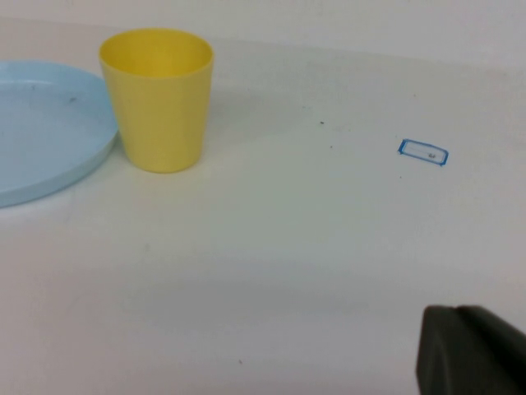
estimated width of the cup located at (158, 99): 0.068 m
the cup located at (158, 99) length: 0.108 m
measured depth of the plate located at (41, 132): 0.403 m
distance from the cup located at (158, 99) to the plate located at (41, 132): 0.134 m
